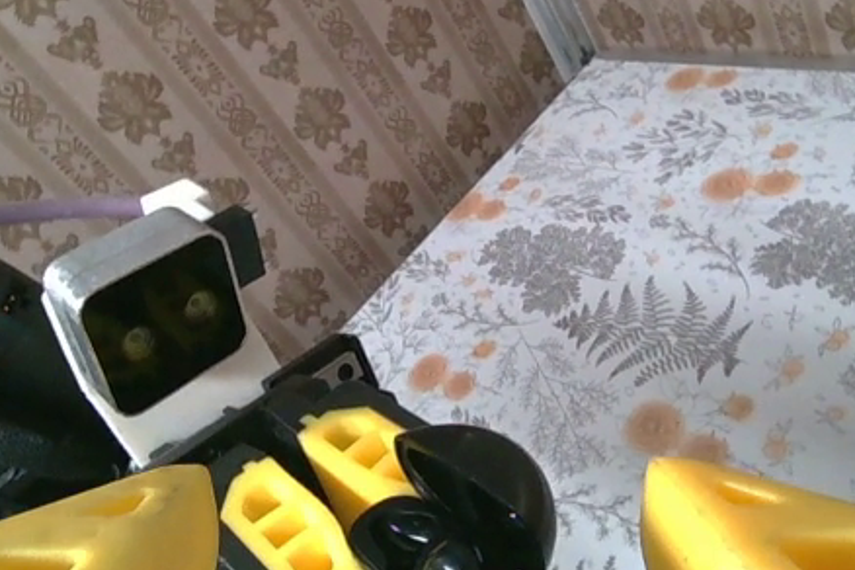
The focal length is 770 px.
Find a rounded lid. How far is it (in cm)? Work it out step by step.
Position in the image: (467, 469)
Edge pixels: (424, 427), (553, 546)
Span in the image = √((553 − 424)² + (546 − 427)²) = 176 px
Actual span ≈ 3.9 cm
Depth = focal length × actual span / span in the image = 770 × 3.9 / 176 = 17.1 cm
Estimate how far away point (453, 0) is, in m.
0.884
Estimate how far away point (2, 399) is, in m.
0.252
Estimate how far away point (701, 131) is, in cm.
72.1
